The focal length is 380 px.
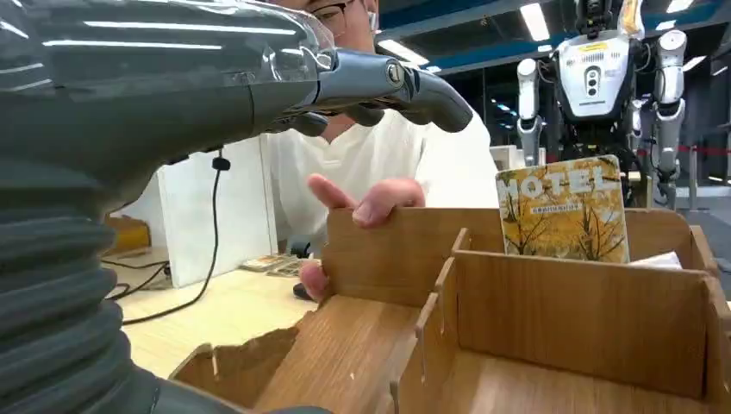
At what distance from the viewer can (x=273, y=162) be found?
718 millimetres

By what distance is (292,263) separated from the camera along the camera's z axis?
2.082 feet

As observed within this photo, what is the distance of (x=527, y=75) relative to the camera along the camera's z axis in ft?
6.090
